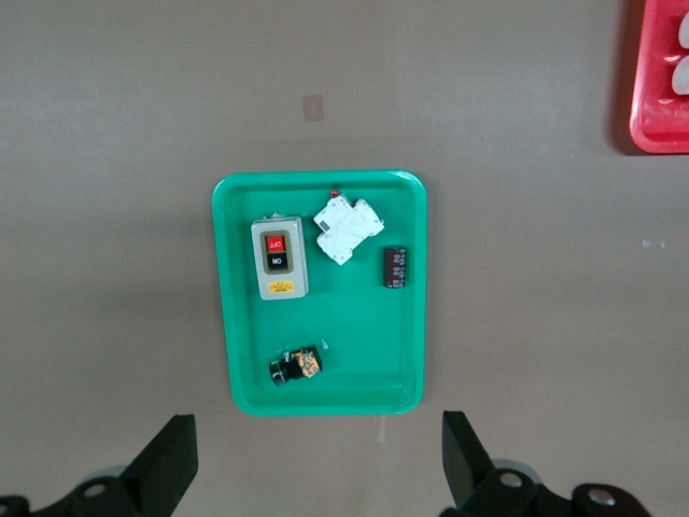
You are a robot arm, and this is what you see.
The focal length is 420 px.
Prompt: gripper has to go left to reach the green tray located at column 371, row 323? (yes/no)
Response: No

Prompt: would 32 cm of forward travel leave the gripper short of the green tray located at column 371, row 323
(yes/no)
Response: Yes

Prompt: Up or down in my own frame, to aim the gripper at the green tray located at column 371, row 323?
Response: Down

